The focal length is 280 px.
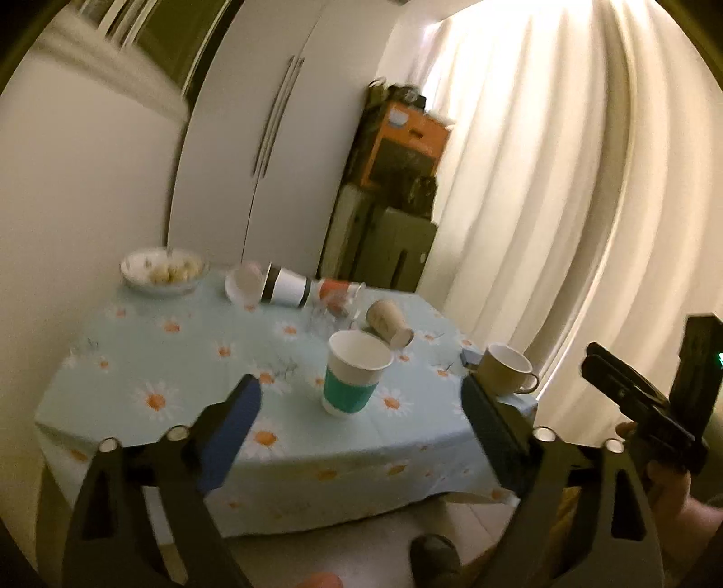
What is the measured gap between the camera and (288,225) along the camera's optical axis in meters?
1.625

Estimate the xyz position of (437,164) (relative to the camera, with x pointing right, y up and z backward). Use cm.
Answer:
(43.8, 81.6, -146.8)

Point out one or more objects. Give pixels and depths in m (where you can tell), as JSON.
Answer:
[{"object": "daisy tablecloth", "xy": [181, 362], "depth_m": 0.305}, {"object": "mug", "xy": [504, 373], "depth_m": 0.424}, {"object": "clear glass", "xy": [330, 317]}, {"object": "teal band", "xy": [349, 394]}]

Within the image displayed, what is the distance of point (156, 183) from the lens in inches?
39.65

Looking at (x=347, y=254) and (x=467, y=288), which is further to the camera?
(x=347, y=254)

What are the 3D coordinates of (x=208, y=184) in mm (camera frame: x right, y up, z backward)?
(-885, 682, -1324)

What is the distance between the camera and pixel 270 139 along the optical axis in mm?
1342

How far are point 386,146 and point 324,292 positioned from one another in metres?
1.145

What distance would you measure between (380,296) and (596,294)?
73.3 centimetres

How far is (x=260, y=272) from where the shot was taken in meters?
0.491

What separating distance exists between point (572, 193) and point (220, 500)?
1.207m

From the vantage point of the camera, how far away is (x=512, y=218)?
1.036 m

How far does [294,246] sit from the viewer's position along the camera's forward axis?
1.701 meters

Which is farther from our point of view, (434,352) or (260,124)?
(260,124)

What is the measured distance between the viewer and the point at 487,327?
44.69 inches

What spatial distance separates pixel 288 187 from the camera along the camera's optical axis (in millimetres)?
1516

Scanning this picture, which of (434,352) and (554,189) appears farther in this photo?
(554,189)

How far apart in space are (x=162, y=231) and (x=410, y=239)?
1.430 m
